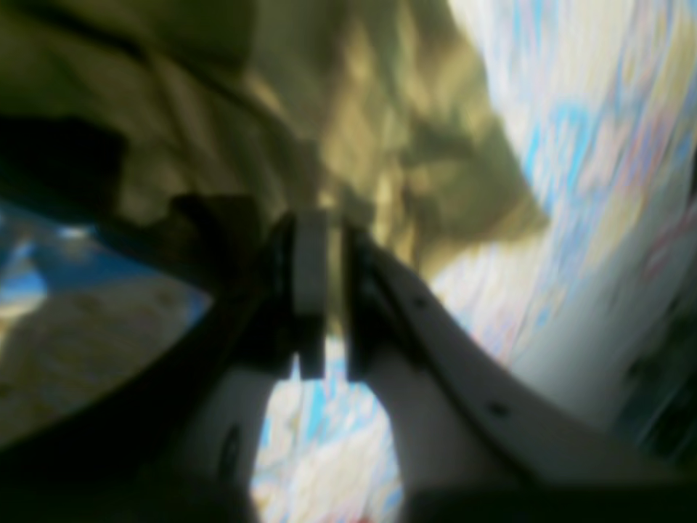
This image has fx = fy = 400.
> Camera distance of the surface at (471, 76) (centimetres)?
about 24.8cm
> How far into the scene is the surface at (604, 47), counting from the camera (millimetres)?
about 320mm
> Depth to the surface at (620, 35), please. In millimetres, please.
about 325mm
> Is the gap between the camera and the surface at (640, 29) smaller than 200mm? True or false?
false
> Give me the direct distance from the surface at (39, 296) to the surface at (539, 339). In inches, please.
about 18.8in
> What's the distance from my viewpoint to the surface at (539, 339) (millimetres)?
about 473mm
